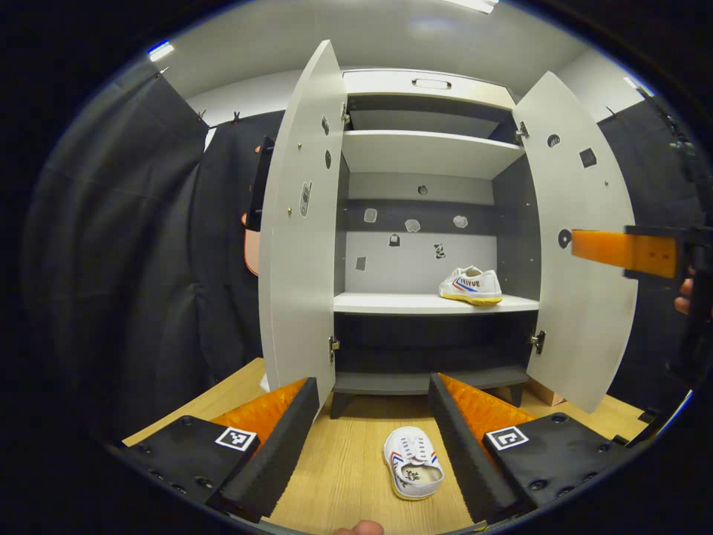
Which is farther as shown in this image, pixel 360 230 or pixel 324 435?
pixel 360 230

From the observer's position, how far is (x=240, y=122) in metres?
0.927

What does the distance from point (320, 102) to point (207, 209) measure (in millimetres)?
828

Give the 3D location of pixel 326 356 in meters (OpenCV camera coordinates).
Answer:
(-0.057, 0.182, 0.402)

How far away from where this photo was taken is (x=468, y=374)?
0.445 metres

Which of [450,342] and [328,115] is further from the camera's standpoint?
[450,342]

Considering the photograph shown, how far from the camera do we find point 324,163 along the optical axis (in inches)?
14.45

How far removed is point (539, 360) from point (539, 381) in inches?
2.30

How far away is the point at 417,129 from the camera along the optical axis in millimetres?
663

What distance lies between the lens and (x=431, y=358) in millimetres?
559

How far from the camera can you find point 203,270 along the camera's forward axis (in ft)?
2.833

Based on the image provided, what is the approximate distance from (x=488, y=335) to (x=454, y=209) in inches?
19.08

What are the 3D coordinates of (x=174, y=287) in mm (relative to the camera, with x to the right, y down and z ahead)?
(-715, 85, 729)

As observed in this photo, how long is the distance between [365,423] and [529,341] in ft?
1.426

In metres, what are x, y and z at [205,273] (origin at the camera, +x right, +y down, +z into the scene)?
(-0.649, 0.027, 0.871)

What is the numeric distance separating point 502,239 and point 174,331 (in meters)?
1.225

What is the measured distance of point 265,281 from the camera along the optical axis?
0.217 meters

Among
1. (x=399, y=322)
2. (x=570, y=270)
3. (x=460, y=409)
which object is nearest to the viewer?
(x=460, y=409)

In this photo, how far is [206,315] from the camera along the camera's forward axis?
86.7 centimetres

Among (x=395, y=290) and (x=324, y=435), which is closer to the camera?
(x=324, y=435)

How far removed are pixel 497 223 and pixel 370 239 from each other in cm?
42.1

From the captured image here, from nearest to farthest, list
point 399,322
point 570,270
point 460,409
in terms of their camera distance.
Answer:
point 460,409
point 570,270
point 399,322

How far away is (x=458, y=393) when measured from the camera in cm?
10.9
